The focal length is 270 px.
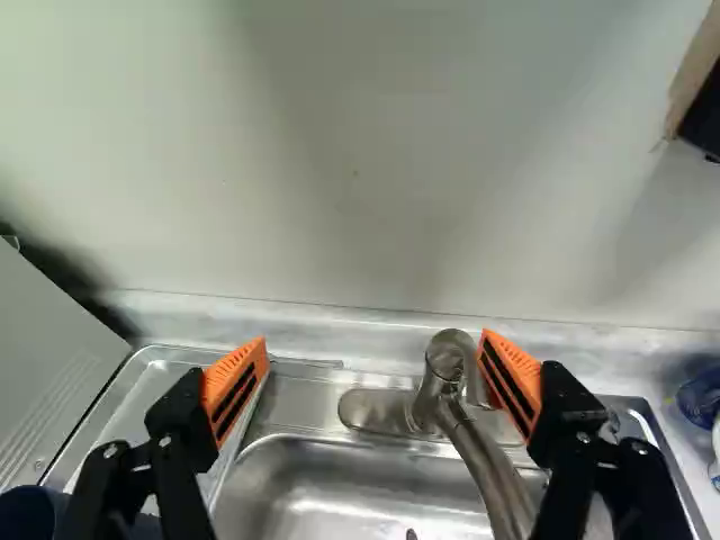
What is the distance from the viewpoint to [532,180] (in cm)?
23.6

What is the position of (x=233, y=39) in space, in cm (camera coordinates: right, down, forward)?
(-9.6, -17.1, 18.6)

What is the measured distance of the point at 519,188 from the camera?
0.795 ft

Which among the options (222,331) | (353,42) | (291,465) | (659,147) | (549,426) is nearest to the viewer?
(549,426)

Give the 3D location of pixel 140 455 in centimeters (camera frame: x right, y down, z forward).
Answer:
(-8.9, 6.7, 10.2)

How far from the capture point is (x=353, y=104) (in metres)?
0.208

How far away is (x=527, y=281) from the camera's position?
12.75 inches

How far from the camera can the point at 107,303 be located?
0.430 m

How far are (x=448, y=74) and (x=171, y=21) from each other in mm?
198

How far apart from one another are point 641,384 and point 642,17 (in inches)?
18.32

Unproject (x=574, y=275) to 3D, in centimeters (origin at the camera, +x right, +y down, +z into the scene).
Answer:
(23.7, -0.7, 30.8)

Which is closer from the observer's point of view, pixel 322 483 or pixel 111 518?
pixel 111 518

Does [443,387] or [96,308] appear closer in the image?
[443,387]

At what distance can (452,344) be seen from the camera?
0.785 ft

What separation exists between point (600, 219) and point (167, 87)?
400 millimetres

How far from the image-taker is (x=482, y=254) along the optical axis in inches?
11.88

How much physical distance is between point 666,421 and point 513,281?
0.315 m

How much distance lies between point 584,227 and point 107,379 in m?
0.650

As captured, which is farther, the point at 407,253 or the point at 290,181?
the point at 407,253

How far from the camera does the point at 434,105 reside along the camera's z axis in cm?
20.3

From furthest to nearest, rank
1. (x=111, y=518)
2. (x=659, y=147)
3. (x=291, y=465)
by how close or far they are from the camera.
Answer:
(x=291, y=465)
(x=659, y=147)
(x=111, y=518)

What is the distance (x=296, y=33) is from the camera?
18.0 centimetres

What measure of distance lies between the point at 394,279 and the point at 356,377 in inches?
7.10
